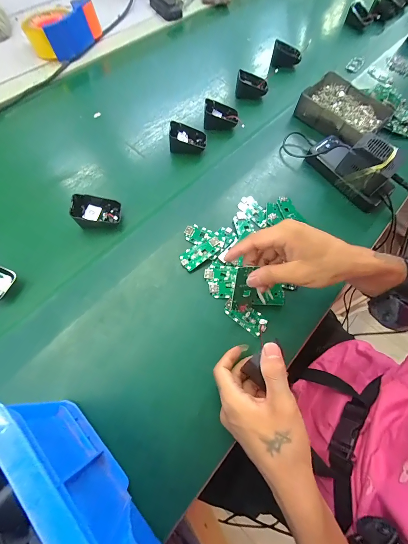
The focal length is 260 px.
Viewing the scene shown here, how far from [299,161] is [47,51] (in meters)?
0.575

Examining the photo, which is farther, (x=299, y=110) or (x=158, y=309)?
(x=299, y=110)

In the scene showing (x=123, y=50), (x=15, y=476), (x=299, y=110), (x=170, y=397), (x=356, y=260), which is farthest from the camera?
(x=123, y=50)

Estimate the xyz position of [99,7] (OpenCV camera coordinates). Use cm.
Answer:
(-31.6, -80.0, 76.8)

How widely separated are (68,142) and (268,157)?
0.540 m

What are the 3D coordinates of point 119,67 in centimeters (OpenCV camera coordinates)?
(-21.1, -51.0, 63.4)

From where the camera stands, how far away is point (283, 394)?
0.233 m

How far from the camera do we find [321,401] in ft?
1.330

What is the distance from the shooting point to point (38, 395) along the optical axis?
0.957 ft

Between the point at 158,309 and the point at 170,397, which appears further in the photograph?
the point at 158,309

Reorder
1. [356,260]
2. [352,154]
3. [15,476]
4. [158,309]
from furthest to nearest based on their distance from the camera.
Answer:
[352,154] → [158,309] → [356,260] → [15,476]

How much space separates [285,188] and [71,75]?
1.840ft

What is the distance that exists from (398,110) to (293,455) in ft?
2.259

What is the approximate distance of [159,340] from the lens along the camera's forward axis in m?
0.350

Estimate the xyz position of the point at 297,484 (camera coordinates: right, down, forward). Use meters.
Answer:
(0.079, 0.181, 0.218)

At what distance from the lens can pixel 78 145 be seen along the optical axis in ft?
2.304

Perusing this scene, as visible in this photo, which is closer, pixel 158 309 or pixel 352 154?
pixel 158 309

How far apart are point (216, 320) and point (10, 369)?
0.842 feet

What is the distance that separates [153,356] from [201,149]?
0.365 meters

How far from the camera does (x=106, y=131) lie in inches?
28.00

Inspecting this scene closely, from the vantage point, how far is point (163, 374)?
1.098 ft

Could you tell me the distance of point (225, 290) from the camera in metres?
0.369

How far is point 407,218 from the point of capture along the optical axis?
680 mm
